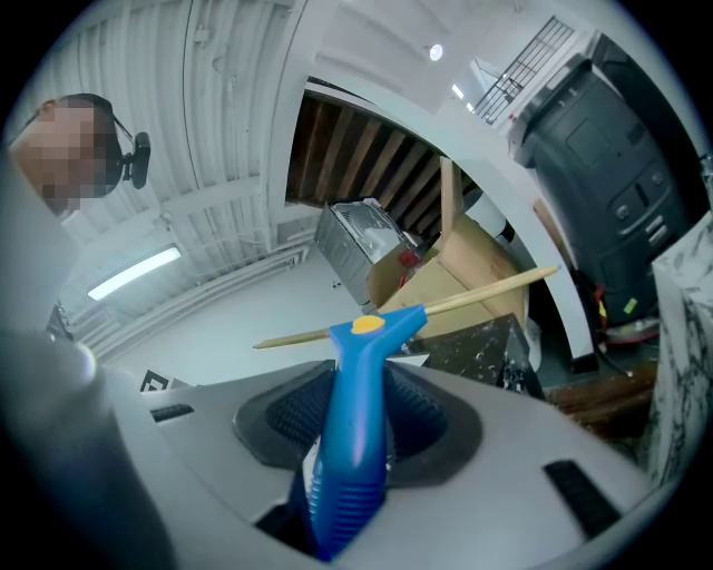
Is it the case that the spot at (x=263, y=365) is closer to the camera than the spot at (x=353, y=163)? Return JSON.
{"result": false}
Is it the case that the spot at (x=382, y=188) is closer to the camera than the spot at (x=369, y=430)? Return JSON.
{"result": false}
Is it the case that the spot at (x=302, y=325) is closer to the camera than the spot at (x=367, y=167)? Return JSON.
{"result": false}
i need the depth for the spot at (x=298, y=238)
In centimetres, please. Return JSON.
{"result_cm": 249}
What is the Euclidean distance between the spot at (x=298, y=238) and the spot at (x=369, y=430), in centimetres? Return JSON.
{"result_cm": 269}
